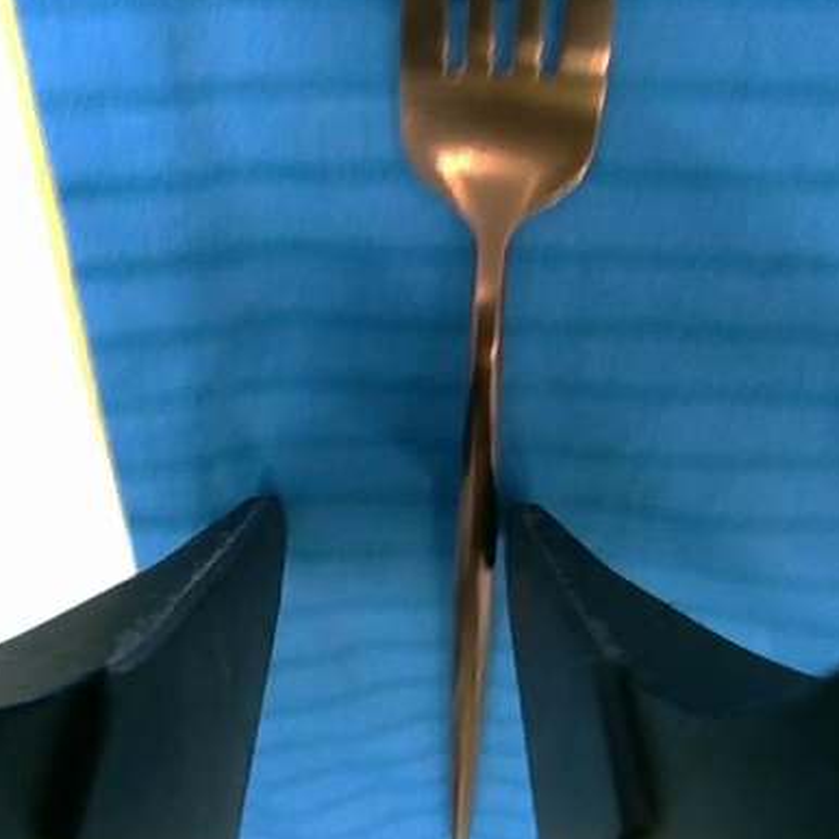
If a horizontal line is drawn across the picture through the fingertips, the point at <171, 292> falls above it.
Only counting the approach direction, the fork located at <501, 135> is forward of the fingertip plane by 1.7 cm.
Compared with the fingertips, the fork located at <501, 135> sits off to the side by 1.5 cm to the right.
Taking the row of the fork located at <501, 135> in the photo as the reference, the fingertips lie below it.
